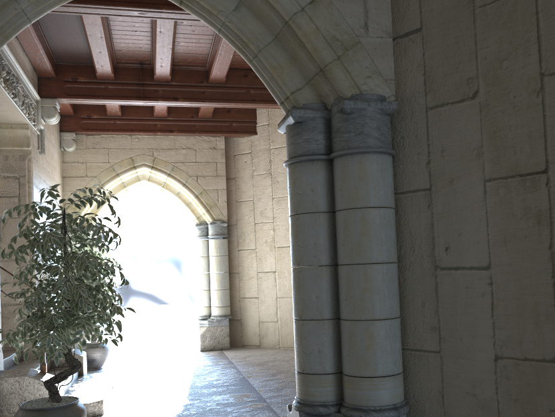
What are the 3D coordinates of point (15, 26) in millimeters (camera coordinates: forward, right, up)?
(2471, -1054, 728)

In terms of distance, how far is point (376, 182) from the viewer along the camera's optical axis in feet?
8.03

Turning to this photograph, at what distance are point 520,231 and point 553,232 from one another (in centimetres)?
12

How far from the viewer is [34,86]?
6146mm

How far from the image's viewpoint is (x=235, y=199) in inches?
331

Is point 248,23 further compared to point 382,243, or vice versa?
point 248,23

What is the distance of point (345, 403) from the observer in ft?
7.98

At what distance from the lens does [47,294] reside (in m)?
3.38

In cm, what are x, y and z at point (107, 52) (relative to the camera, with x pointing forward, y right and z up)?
(570, -159, 145)

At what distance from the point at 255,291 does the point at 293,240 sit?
5.61 meters

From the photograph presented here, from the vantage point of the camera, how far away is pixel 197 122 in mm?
8121

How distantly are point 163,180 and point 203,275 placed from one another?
1420 millimetres

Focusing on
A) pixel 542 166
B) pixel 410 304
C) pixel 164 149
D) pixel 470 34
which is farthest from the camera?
pixel 164 149

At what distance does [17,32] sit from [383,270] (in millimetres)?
1781

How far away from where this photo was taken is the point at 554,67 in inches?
82.2

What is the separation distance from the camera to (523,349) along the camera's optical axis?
2.11m

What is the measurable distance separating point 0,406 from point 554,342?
365 cm

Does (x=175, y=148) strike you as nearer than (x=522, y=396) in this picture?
No

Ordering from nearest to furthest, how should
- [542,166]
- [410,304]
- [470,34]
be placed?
[542,166]
[470,34]
[410,304]

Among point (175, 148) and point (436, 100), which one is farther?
point (175, 148)

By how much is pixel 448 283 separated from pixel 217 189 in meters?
6.06

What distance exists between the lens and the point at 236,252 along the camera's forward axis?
27.3 ft

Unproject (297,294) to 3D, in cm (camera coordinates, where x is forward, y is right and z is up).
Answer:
(258, 9, -38)
